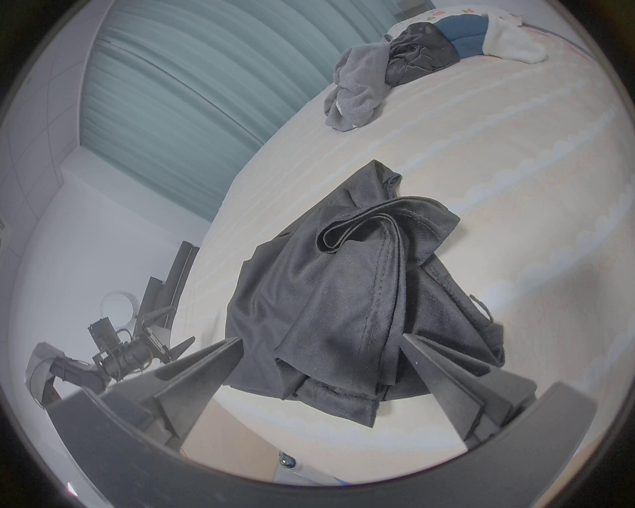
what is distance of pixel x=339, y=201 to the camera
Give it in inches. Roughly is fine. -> 8 inches
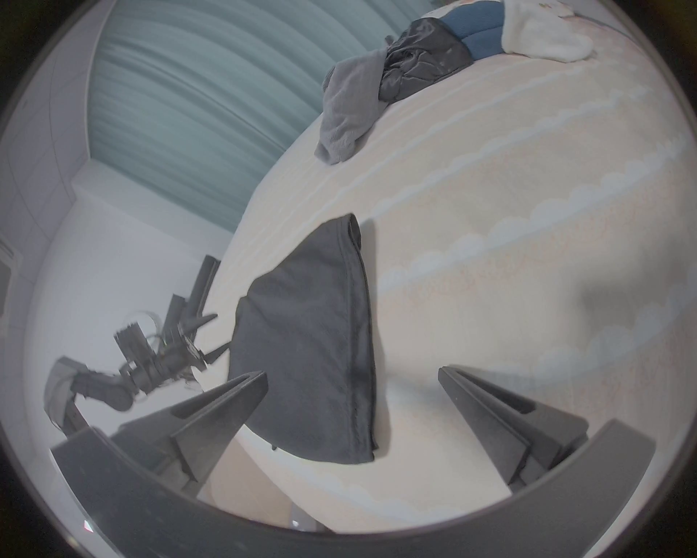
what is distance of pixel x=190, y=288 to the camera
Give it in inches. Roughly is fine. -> 78 inches
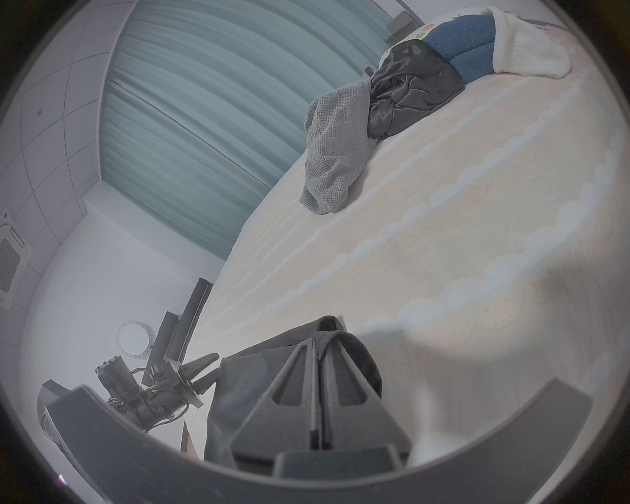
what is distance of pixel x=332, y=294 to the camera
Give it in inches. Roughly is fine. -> 6 inches
